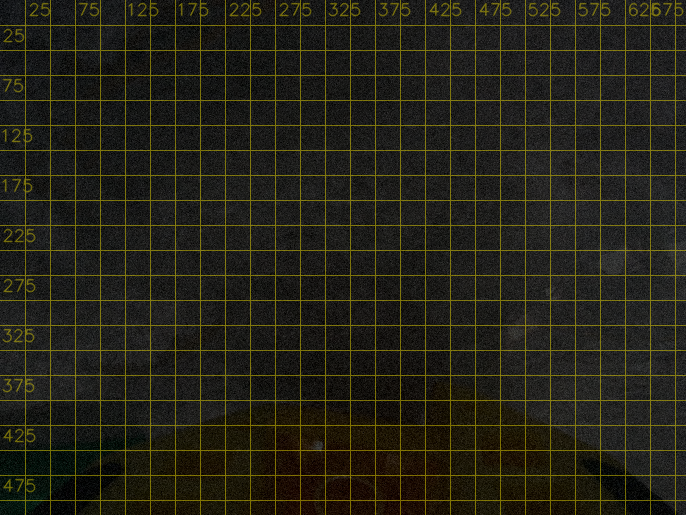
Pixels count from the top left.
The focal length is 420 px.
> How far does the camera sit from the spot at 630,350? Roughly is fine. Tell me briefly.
Close to 9 cm.
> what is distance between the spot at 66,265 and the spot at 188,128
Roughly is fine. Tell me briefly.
approx 5 cm
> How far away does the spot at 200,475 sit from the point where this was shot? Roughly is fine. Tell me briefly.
Depth: 7 cm.
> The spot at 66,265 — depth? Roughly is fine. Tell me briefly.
Around 10 cm.
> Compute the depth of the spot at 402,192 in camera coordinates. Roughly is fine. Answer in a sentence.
I'd say 8 cm.
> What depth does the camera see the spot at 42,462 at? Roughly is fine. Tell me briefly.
11 cm, roughly.
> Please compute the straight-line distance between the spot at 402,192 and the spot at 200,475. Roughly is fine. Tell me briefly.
Just about 6 cm.
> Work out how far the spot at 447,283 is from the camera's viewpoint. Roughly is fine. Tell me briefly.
About 9 cm.
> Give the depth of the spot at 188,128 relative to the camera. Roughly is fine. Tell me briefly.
9 cm, roughly.
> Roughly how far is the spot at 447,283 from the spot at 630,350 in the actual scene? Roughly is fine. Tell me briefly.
Somewhere around 4 cm.
